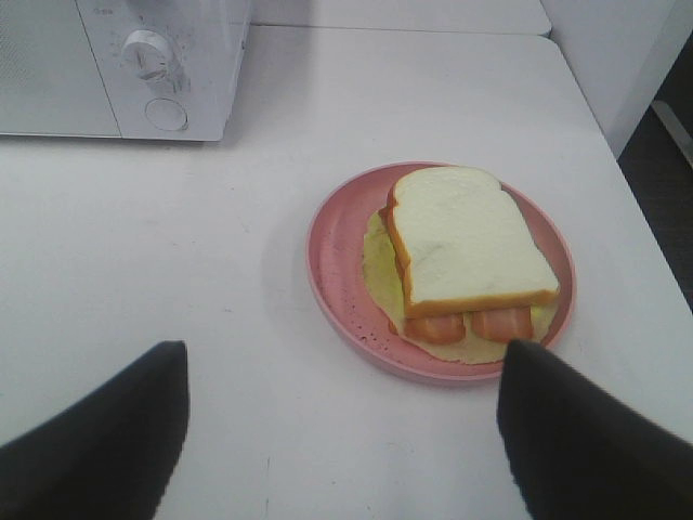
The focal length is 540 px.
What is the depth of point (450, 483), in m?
0.340
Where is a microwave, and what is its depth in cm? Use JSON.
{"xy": [126, 69], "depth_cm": 45.4}
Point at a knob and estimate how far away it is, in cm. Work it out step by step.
Pixel: (147, 53)
Endpoints: (132, 69), (167, 40)
Size in pixels = √((167 − 132)² + (69 − 40)²) = 45 px
True size ≈ 3.6 cm
Distance from the camera = focal length × true size / size in pixels = 540 × 3.6 / 45 = 43.2 cm
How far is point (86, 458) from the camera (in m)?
0.074
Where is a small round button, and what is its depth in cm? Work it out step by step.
Pixel: (165, 114)
Endpoints: (146, 114), (186, 114)
Size in pixels = 186 − 146 = 40 px
True size ≈ 3.5 cm
Distance from the camera = focal length × true size / size in pixels = 540 × 3.5 / 40 = 47.2 cm
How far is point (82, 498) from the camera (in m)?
0.073
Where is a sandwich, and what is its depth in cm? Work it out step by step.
Pixel: (460, 281)
Endpoints: (381, 308), (528, 227)
Size in pixels = √((528 − 381)² + (308 − 227)²) = 168 px
True size ≈ 12.7 cm
Distance from the camera = focal length × true size / size in pixels = 540 × 12.7 / 168 = 40.8 cm
